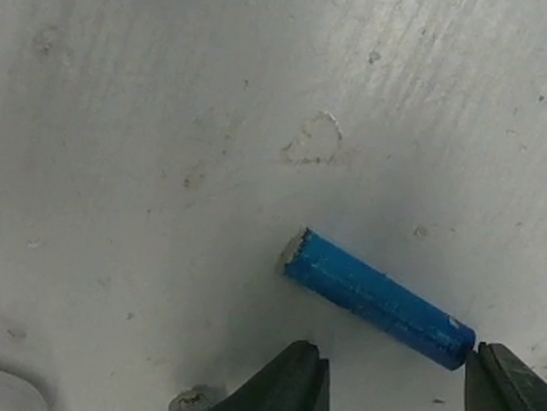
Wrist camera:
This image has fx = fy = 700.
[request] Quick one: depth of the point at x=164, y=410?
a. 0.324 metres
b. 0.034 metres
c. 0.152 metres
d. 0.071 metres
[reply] c
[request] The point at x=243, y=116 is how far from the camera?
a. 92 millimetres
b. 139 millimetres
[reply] b
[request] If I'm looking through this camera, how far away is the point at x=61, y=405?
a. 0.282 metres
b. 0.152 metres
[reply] b
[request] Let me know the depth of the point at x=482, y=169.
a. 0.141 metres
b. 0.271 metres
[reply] a
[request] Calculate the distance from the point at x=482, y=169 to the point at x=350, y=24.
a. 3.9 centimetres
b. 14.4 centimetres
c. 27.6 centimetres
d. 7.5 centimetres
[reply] a
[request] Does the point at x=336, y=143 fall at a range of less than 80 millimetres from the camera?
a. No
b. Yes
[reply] a
